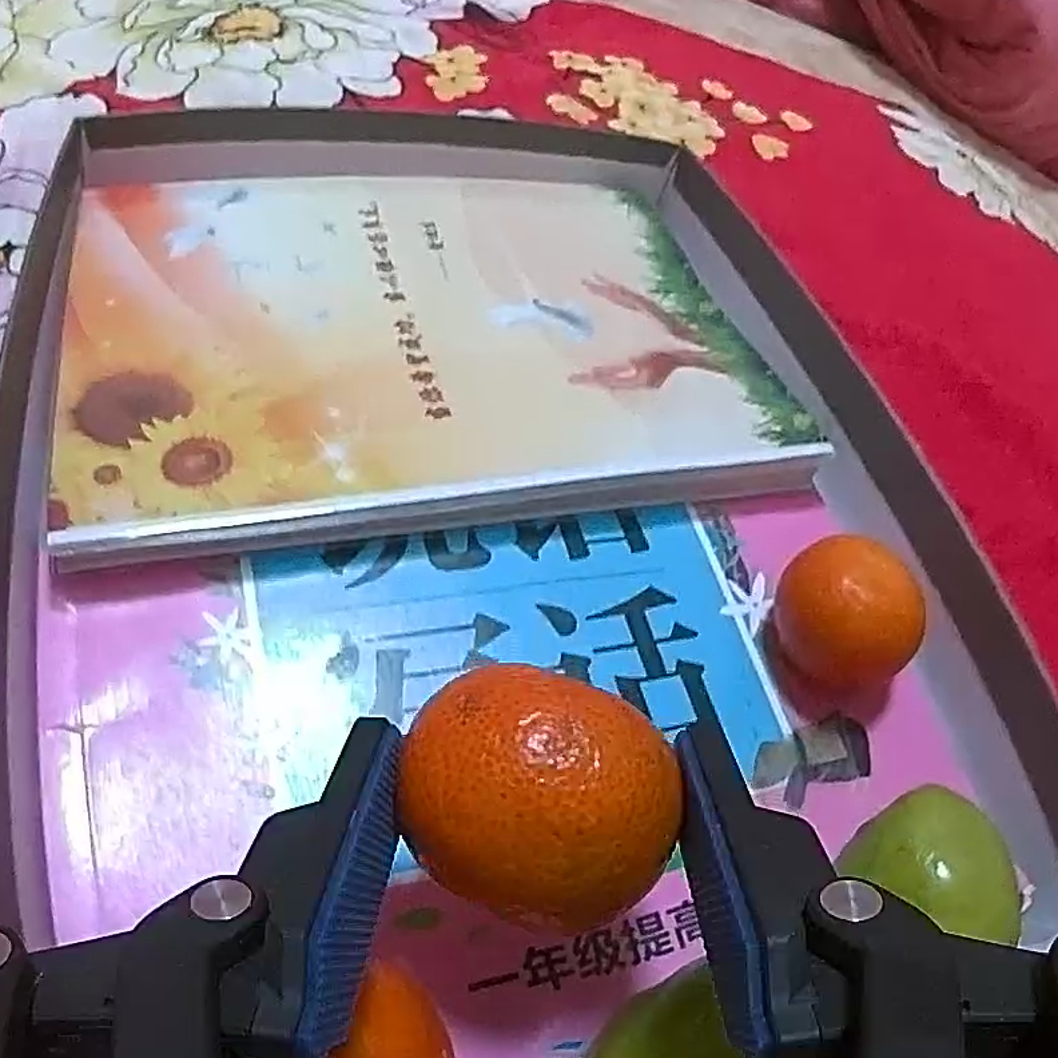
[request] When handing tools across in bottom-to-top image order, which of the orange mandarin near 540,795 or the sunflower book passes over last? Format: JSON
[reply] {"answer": "the sunflower book"}
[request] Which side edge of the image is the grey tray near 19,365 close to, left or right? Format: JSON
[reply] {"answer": "left"}
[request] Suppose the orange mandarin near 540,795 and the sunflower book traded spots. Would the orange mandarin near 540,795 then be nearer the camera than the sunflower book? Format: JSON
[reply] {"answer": "no"}
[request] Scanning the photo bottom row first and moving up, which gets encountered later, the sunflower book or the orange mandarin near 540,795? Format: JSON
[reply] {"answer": "the sunflower book"}
